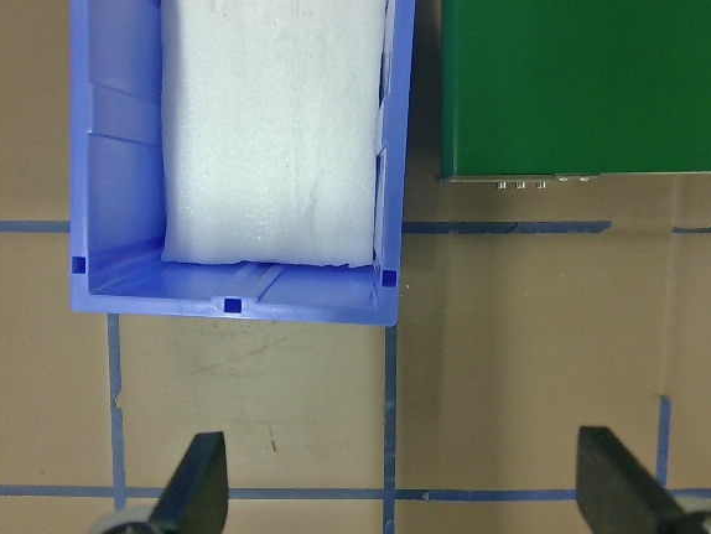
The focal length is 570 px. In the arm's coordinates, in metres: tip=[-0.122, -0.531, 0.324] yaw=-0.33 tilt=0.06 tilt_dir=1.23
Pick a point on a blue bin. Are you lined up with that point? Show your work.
Blue bin: pixel (114, 186)
Where the gripper would land: (375, 314)
Offset right in the picture: about -0.170 m
Offset up in the picture: about 0.082 m
Picture right, in the arm's axes = (cos(yaw), sin(yaw)) = (cos(-0.33), sin(-0.33)) = (0.946, -0.324)
Picture up, in the arm's axes = (-sin(yaw), cos(yaw)) = (0.324, 0.946)
Move = offset right * picture right + offset up * picture up = -0.170 * (0.946, -0.324) + 0.082 * (0.324, 0.946) = (-0.134, 0.133) m
New position = tip + move = (-0.122, -0.531) + (-0.134, 0.133) = (-0.256, -0.398) m
Distance to move = sqrt((-0.134)^2 + 0.133^2) = 0.189 m
Lined up (within 0.02 m)? 0.189 >= 0.02, so no
